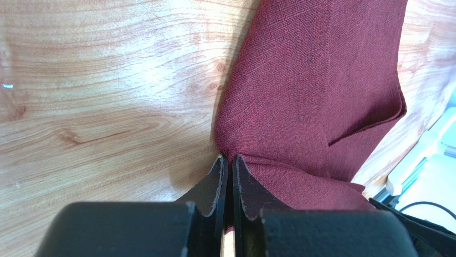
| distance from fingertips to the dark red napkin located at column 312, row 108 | 0.084 meters |
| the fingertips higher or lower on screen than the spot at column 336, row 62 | lower |
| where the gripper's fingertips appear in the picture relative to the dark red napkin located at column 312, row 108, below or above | below |
